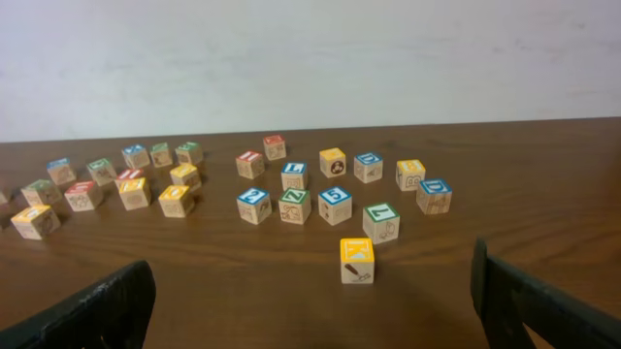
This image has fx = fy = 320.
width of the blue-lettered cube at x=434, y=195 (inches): 1.6
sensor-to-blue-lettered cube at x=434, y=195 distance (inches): 14.3
